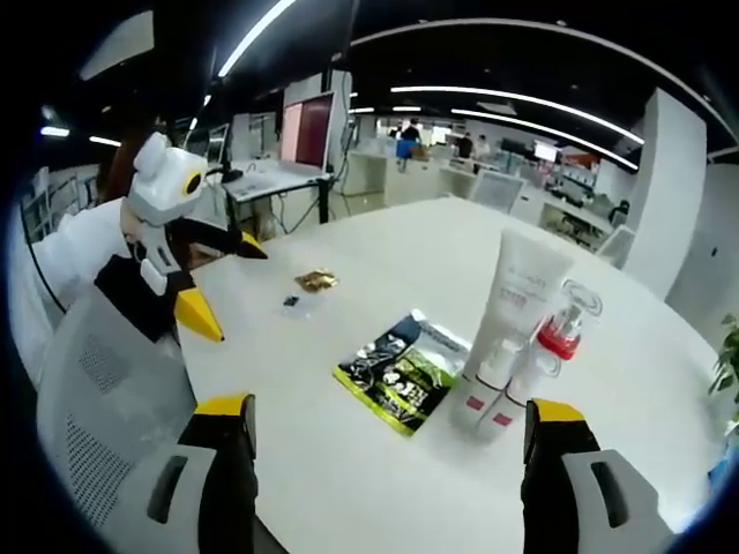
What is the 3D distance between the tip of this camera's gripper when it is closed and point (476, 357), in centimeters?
11.8

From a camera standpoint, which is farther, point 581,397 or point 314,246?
point 314,246

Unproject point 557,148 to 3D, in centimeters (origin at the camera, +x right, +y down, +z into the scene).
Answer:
(351.0, -284.9, 343.0)

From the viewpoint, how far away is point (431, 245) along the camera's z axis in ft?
1.92

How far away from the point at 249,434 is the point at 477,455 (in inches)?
8.52

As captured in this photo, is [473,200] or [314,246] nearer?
[314,246]

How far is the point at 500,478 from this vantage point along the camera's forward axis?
0.17 m

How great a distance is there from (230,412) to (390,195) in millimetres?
3074

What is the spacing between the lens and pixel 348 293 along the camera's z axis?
398 millimetres

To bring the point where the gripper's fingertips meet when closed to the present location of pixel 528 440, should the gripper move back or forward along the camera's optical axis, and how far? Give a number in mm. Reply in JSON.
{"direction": "back", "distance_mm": 54}

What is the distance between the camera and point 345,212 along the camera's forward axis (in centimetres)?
295.5

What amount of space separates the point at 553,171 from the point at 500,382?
17.697 ft

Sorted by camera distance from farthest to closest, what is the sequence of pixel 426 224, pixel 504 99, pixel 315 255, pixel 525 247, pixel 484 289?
pixel 504 99, pixel 426 224, pixel 315 255, pixel 484 289, pixel 525 247

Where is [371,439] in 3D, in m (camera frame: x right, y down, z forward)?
(-0.013, 0.147, 0.206)

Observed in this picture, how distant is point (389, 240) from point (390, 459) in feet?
1.60

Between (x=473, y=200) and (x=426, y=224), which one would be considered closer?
(x=426, y=224)

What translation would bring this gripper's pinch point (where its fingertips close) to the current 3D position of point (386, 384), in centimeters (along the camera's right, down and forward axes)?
(-0.9, 5.3, 13.1)

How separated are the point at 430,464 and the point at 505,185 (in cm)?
190.1

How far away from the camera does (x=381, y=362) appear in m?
0.28

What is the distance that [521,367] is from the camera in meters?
0.15

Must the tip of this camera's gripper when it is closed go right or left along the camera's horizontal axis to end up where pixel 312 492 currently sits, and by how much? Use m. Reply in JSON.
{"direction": "left", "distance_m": 0.075}

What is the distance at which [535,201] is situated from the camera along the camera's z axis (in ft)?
6.16

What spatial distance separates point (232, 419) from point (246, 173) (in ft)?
2.99

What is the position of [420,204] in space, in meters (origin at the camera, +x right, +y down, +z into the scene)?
(0.141, -0.322, 0.901)

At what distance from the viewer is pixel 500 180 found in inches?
60.79

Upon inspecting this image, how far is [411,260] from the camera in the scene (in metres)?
0.51

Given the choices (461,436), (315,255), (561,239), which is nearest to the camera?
(461,436)
